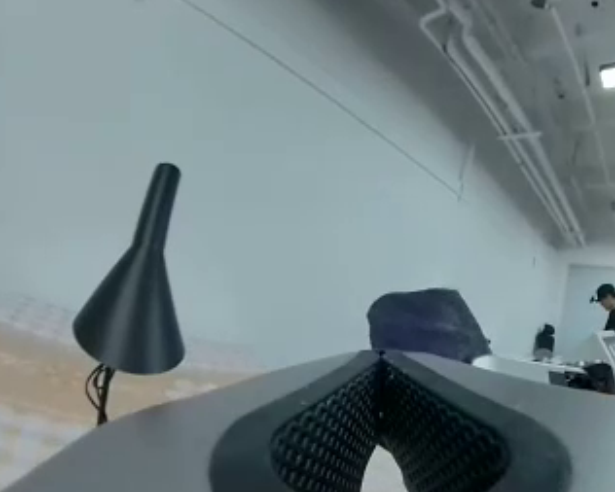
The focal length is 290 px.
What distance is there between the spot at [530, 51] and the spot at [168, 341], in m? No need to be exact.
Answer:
3.2 meters
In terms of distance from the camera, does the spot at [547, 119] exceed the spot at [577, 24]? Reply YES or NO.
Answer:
YES
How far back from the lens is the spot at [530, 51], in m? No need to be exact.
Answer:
1.8 meters
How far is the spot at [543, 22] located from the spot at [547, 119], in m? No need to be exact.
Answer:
1.0 meters
